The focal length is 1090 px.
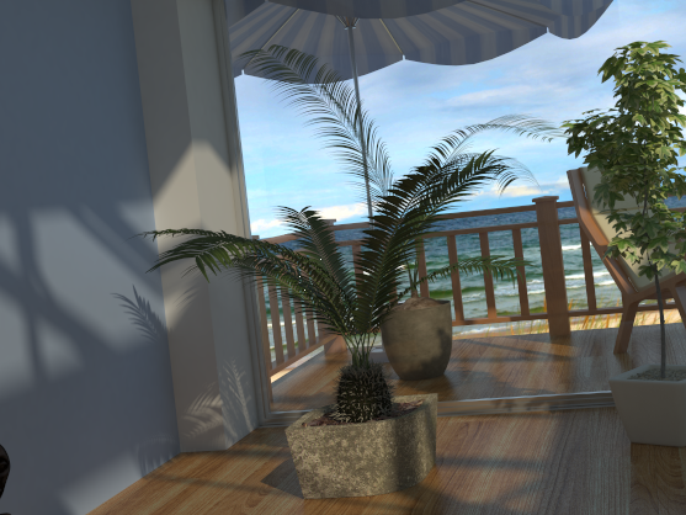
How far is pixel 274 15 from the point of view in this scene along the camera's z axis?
4.76m

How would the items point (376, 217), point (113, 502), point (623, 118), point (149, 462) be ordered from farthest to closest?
point (149, 462) → point (113, 502) → point (623, 118) → point (376, 217)

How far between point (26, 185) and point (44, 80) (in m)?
0.40

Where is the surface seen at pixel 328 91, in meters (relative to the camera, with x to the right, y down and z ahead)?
(-0.06, -0.72, 4.72)

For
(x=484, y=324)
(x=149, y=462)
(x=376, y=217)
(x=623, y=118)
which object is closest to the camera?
(x=376, y=217)

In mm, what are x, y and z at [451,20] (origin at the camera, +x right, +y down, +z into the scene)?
(459, -1003, 4556)

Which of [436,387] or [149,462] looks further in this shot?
[436,387]

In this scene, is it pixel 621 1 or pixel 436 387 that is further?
pixel 436 387

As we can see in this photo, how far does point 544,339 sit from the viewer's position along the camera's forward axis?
4.58 meters

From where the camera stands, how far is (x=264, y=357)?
4909 mm

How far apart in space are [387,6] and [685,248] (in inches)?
66.6

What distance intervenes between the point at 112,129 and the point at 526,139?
1.68 metres

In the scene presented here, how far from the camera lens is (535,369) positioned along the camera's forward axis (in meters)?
4.60

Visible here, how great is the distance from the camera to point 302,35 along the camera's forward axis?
4730 millimetres

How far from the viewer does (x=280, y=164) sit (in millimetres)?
4807

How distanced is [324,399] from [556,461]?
136cm

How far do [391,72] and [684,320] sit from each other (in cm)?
160

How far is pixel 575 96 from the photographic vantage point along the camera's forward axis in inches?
175

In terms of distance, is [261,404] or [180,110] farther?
[261,404]

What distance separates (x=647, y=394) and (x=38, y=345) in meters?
2.05

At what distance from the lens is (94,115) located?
4.09 m

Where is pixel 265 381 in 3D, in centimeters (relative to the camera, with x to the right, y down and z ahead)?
(-34, 55, 490)

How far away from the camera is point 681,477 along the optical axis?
3404 mm
